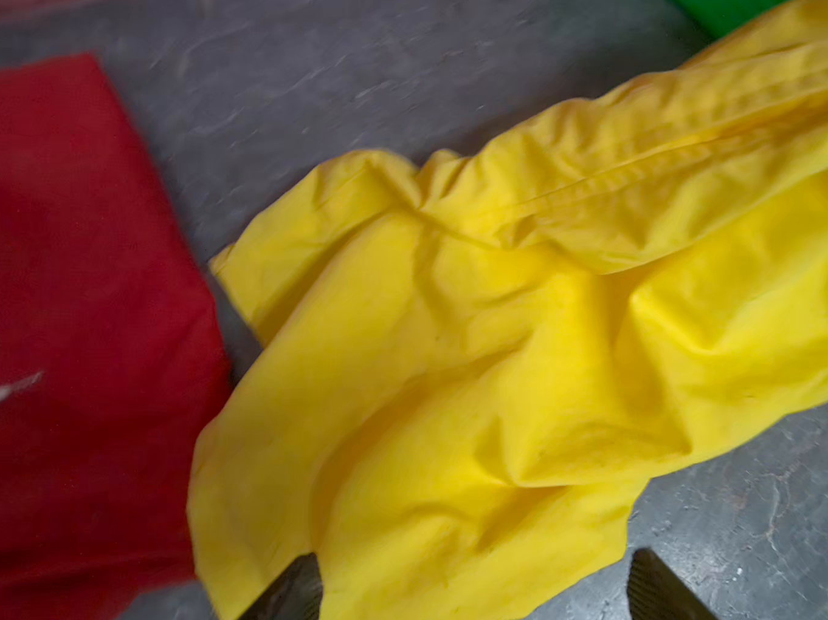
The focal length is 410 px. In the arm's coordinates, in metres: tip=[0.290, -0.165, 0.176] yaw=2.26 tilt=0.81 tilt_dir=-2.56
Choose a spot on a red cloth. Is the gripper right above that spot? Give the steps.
Red cloth: at (42, 253)
Where the gripper would land: (445, 535)
Gap right in the picture ≈ -0.233 m
Gap up in the picture ≈ 0.142 m
Picture right, in the arm's axes = (cos(yaw), sin(yaw)) = (cos(2.26), sin(2.26)) = (-0.636, 0.772)
Picture up, in the arm's axes = (-sin(yaw), cos(yaw)) = (-0.772, -0.636)
Move = gap right × picture right + gap up × picture up = -0.233 × (-0.636, 0.772) + 0.142 × (-0.772, -0.636) = (0.039, -0.270) m
Target = tip + move = (0.290, -0.165) + (0.039, -0.270) = (0.329, -0.435) m
Distance to move = √(0.039² + (-0.270)²) = 0.273 m
Lined up (within 0.02 m)? 0.273 ≥ 0.02, so no
